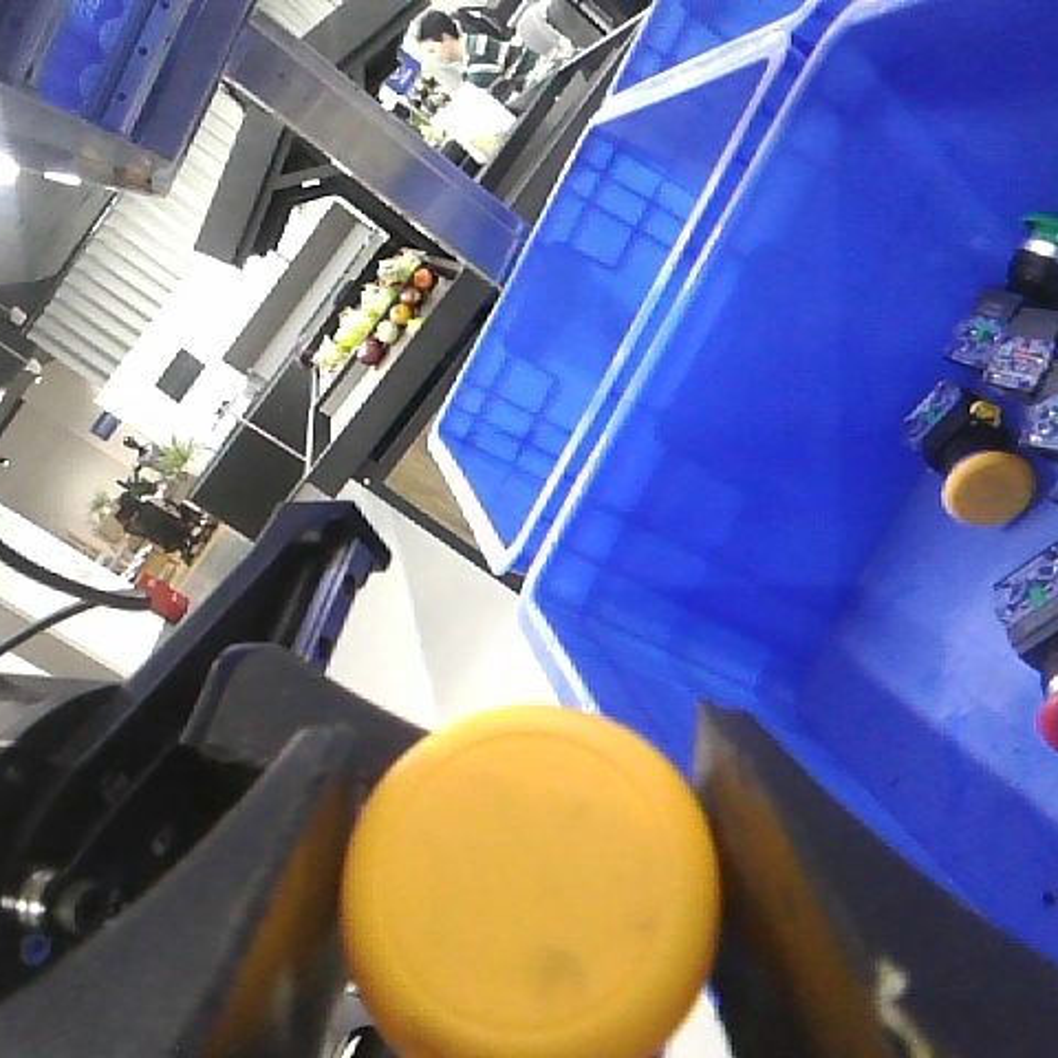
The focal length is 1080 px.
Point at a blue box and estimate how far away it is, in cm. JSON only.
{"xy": [616, 236], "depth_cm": 94.0}
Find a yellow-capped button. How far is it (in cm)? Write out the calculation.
Pixel: (534, 902)
Endpoints: (344, 881), (717, 881)
Size in the image = 717 - 344 = 373 px
Physical size ~ 3.4 cm
Distance = focal length * physical size / size in the image = 1080 * 3.4 / 373 = 9.8 cm
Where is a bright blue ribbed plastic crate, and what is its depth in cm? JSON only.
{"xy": [754, 552], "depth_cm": 55.5}
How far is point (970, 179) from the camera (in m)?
0.521
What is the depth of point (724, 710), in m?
0.112
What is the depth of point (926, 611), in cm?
51.1
